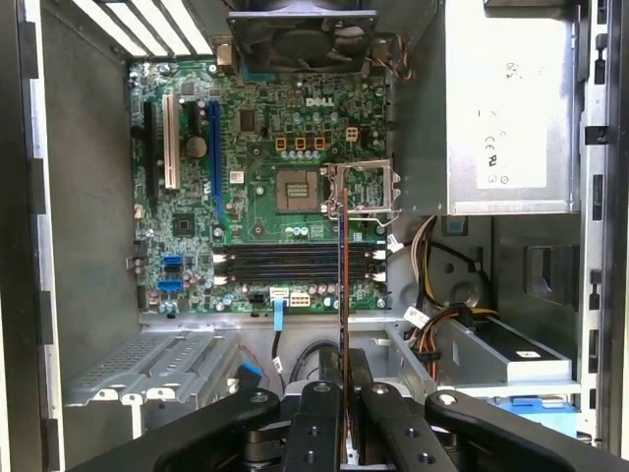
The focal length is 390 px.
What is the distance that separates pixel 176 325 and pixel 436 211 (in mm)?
280

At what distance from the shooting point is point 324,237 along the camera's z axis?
38.0 centimetres

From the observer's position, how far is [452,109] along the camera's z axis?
0.232 m

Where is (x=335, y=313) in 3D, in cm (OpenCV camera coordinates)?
(2.1, 7.4, 39.5)

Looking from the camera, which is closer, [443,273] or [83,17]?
[83,17]

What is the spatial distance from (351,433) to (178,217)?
0.999 feet

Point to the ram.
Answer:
(343, 255)

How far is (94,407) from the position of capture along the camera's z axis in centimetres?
30.3

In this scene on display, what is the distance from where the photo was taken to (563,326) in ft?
0.832

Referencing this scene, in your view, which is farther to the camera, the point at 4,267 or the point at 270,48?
the point at 270,48

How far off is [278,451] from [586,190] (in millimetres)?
226

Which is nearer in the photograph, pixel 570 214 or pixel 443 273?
pixel 570 214

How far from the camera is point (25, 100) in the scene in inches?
8.55

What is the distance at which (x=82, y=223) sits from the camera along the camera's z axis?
0.297 meters

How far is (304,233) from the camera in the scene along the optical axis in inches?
14.70

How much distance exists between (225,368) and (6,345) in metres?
0.156

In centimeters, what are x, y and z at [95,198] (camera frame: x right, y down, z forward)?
(-18.1, -3.5, 31.7)

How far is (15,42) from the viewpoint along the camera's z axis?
0.701 ft
